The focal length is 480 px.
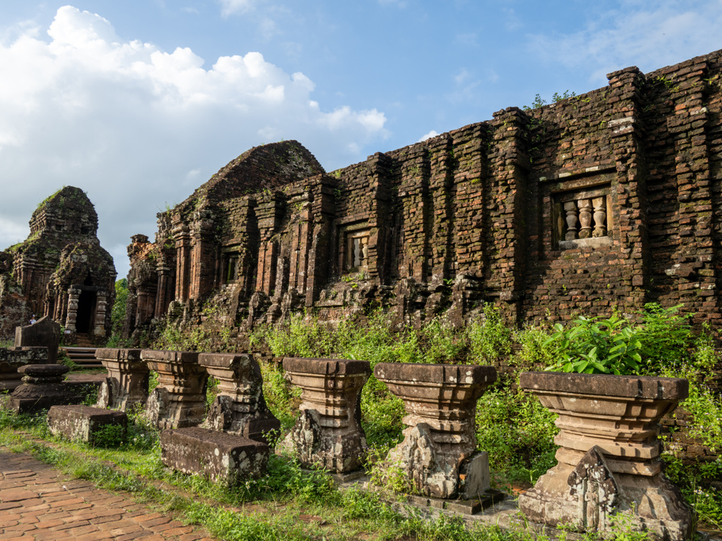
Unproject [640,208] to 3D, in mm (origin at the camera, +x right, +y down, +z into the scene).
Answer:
(4526, -1000, 7683)

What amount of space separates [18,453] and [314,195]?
897cm

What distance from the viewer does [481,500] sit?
3427mm

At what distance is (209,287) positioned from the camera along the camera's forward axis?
651 inches

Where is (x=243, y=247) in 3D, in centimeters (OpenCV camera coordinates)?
(-375, -74, 1557)

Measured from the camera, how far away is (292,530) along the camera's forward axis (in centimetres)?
316

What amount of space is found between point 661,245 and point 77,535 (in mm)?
8323

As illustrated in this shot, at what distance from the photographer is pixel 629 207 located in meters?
7.84

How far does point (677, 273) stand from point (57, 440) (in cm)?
899

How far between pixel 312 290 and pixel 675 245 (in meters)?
8.01

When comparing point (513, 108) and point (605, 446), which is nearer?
point (605, 446)

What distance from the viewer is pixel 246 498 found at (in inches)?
153

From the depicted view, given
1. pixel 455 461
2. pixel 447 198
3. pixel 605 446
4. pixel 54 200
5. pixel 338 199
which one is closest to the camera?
pixel 605 446

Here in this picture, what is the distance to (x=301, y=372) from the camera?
14.8 ft

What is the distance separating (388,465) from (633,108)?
7382mm

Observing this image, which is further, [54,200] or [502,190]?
[54,200]

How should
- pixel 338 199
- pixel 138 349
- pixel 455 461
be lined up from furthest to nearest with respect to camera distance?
1. pixel 338 199
2. pixel 138 349
3. pixel 455 461

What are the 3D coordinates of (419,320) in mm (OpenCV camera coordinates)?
(1151, 976, 9409)

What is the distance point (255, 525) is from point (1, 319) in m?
21.3

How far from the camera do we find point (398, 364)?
391 cm

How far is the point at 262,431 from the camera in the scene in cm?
521

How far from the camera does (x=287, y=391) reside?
32.3ft

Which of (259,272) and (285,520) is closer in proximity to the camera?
(285,520)
